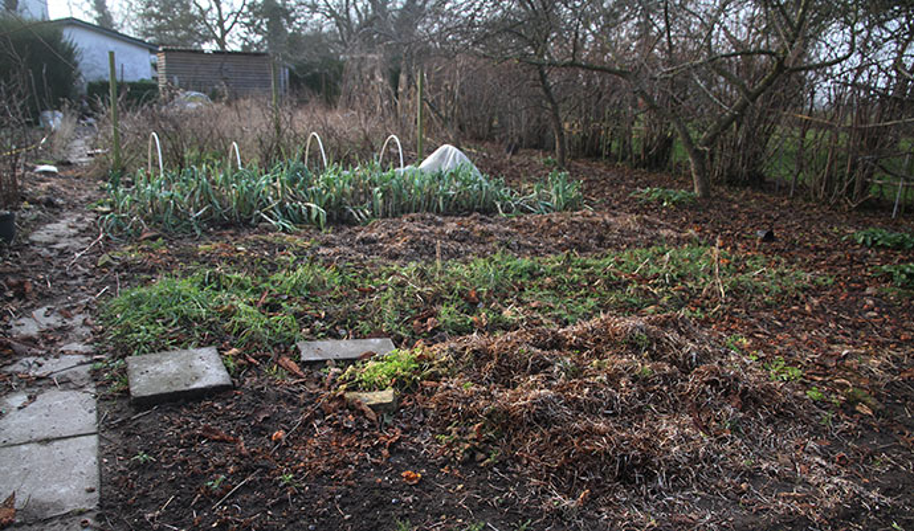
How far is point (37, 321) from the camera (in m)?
2.959
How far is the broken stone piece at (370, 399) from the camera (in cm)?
228.1
